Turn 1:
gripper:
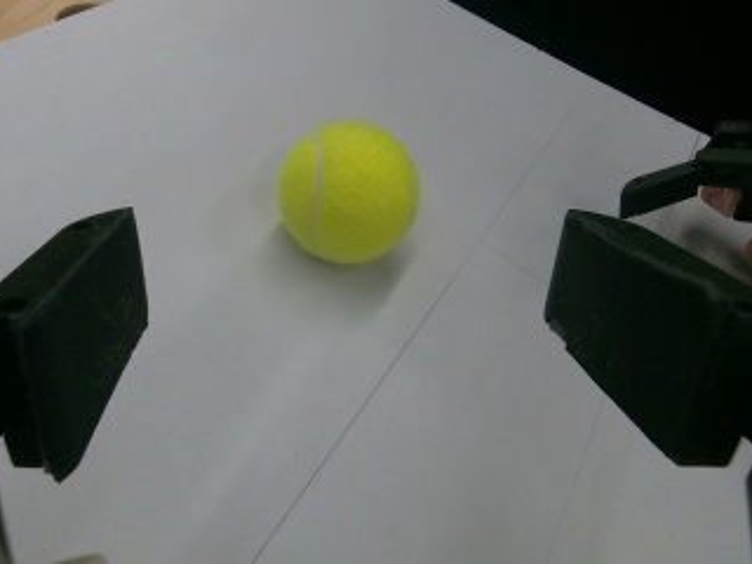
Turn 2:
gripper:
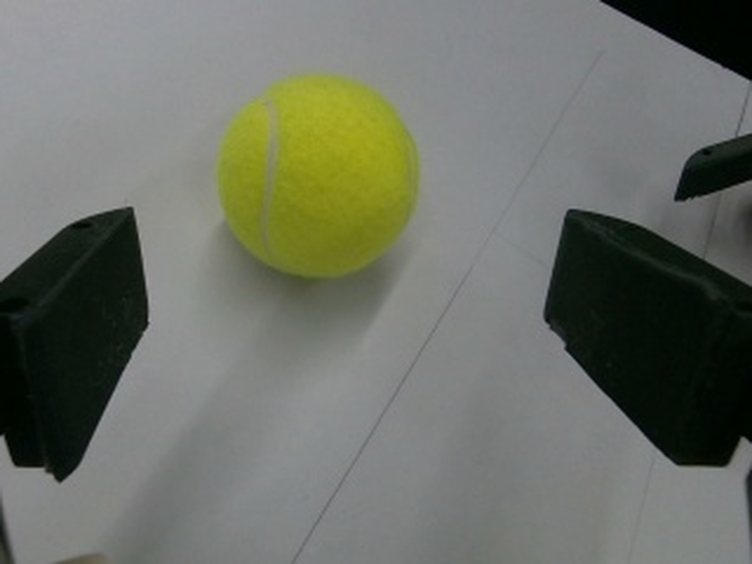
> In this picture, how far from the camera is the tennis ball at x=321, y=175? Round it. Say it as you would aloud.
Fourteen centimetres
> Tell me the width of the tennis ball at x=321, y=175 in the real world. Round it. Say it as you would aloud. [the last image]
Six centimetres
